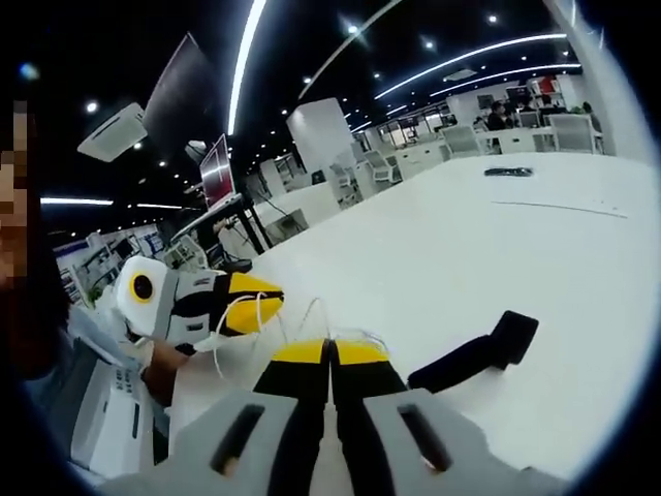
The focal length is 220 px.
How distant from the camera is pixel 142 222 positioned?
4567 millimetres

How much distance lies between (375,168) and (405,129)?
2695 mm

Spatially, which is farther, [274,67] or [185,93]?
[274,67]

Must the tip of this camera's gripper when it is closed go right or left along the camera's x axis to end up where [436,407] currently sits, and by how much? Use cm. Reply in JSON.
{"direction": "right", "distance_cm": 2.1}

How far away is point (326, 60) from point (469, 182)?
3926mm

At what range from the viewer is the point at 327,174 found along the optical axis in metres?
4.668

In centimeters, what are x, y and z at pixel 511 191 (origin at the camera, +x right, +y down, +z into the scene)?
(37.4, -11.1, 32.2)

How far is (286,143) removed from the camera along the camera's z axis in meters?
5.429

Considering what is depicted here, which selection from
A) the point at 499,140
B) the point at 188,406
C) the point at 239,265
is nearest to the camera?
the point at 188,406

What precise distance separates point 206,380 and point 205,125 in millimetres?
4718

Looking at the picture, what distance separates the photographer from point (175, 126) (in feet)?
9.196

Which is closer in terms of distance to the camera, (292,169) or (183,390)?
(183,390)

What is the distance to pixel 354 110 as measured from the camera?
5.224m

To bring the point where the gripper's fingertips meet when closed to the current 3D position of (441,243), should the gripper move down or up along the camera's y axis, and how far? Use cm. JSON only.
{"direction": "up", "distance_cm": 5.9}

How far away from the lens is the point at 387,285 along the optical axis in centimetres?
24.8

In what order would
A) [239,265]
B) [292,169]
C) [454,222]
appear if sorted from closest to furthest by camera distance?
1. [454,222]
2. [239,265]
3. [292,169]

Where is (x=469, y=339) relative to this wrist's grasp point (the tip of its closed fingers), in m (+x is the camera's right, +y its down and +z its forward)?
(0.097, 0.017, 0.005)

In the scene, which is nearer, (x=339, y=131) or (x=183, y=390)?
(x=183, y=390)

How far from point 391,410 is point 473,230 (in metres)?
0.302

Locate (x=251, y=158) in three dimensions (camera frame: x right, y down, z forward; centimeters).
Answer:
(-217.2, -242.8, 546.3)

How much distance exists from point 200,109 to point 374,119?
441.0 cm

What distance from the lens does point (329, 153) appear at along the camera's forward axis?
4555mm

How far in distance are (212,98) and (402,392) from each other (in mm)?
4193

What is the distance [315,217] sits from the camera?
7.269 ft

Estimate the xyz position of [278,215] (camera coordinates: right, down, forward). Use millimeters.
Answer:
(-507, -301, 2108)

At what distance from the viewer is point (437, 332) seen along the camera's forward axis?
6.14 inches

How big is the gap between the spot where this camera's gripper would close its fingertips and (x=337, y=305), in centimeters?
12.5
